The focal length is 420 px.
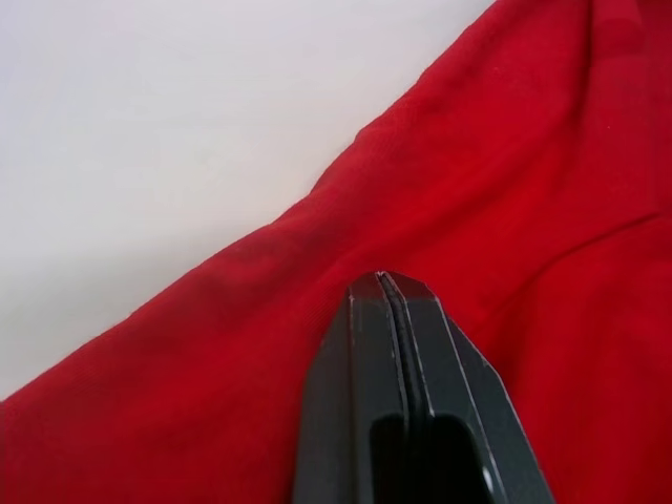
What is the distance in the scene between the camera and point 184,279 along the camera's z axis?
0.292 feet

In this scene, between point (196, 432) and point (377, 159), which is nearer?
point (196, 432)

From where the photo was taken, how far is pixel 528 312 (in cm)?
9.9

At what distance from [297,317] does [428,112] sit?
72mm

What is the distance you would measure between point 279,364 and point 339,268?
0.087 feet

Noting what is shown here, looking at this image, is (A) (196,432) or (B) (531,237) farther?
(B) (531,237)

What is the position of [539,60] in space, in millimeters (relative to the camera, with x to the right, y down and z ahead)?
(70, -65, 140)

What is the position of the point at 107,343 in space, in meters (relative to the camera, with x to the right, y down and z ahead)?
(-0.045, 0.018, 0.081)

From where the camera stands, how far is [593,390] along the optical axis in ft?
0.289

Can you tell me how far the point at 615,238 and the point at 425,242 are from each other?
0.053m

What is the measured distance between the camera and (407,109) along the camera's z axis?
11.9cm

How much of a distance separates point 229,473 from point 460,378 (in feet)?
0.146

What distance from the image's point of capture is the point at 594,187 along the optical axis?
11.7 centimetres

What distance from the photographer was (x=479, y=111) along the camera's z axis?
0.126 m

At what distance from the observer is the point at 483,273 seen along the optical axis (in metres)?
0.103

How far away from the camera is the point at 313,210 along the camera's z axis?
0.324ft

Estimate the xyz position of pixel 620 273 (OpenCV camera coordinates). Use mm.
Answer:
(73, 6, 105)

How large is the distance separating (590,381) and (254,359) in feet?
0.238

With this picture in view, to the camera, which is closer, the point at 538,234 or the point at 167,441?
the point at 167,441

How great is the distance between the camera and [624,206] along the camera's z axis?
0.373ft

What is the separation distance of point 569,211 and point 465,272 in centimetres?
3.7
